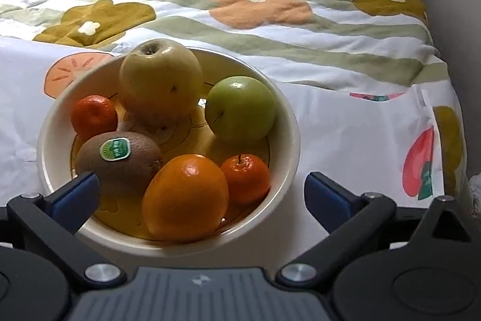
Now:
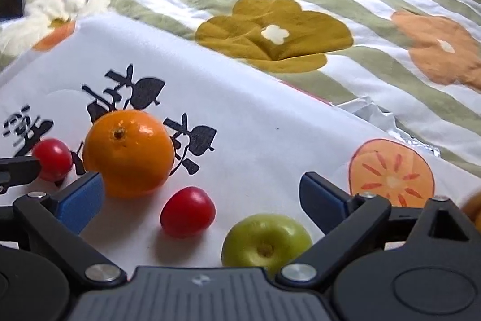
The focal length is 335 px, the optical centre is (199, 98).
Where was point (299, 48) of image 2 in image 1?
[108, 33]
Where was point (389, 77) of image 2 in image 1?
[184, 34]
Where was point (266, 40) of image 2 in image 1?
[81, 34]
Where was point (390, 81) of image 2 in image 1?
[184, 37]
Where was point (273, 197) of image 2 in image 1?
out of view
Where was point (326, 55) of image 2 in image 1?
[126, 31]
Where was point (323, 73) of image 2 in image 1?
[118, 44]
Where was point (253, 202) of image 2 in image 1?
out of view
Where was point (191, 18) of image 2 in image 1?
[29, 33]
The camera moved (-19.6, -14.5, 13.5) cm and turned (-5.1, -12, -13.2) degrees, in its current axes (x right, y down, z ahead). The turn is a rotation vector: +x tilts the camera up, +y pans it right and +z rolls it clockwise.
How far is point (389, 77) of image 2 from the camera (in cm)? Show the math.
In image 1: (184, 34)
Lens distortion: too large to triangulate
Depth by eye ≈ 53.9 cm
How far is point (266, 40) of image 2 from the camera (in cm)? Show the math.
In image 1: (81, 34)
Lens distortion: too large to triangulate
Depth by eye ≈ 61.9 cm
